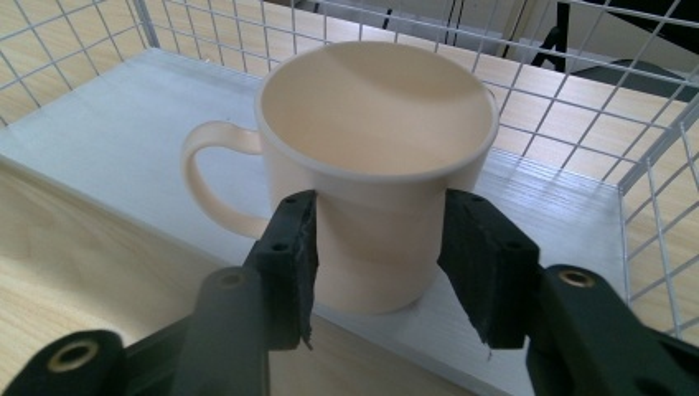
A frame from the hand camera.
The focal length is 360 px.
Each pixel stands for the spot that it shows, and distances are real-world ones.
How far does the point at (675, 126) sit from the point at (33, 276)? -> 0.353 meters
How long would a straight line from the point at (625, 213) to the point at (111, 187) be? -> 0.315 meters
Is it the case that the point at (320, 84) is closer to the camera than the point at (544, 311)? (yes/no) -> No
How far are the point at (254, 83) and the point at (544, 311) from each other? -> 0.276 meters
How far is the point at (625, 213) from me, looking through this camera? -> 0.223 meters
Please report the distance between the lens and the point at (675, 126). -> 0.191 meters
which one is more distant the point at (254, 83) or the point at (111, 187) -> The point at (254, 83)
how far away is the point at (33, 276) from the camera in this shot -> 0.190 meters
